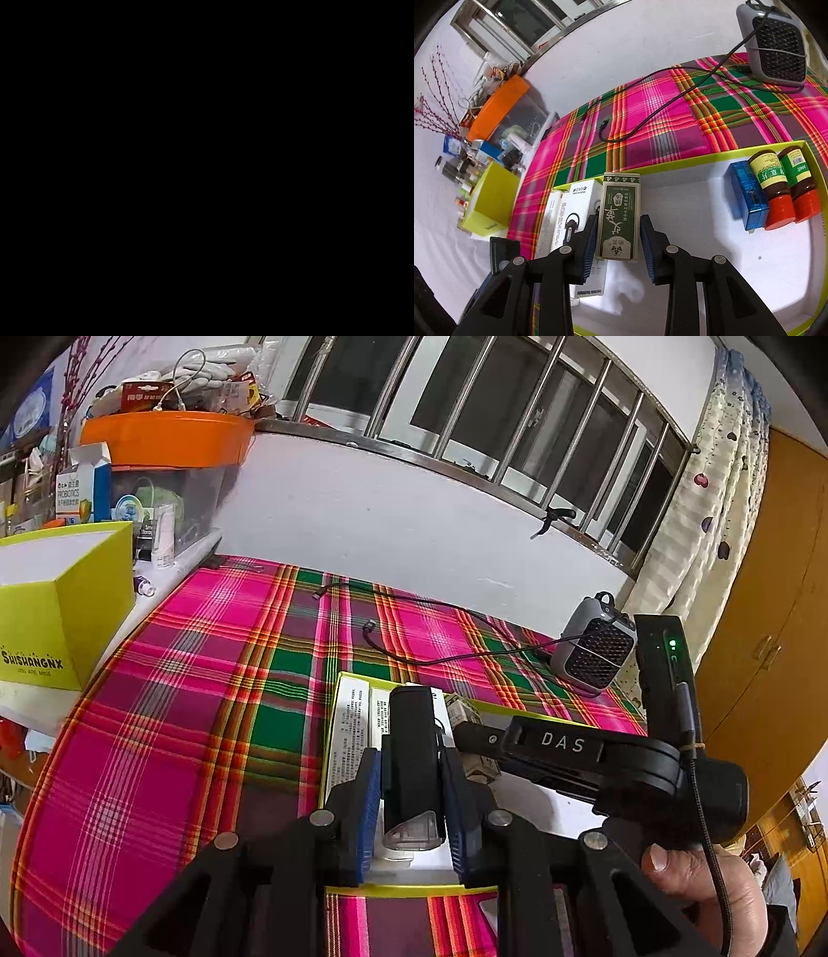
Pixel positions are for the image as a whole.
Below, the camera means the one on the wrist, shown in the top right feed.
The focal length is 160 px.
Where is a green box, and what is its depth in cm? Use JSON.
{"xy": [619, 214], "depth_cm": 11.7}
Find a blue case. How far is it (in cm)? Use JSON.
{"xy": [746, 196], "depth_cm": 7.9}
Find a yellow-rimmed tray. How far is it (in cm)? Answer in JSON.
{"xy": [698, 159], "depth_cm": 11.3}
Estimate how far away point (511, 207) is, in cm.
32.1
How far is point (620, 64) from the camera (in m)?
0.418
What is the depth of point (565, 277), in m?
0.061
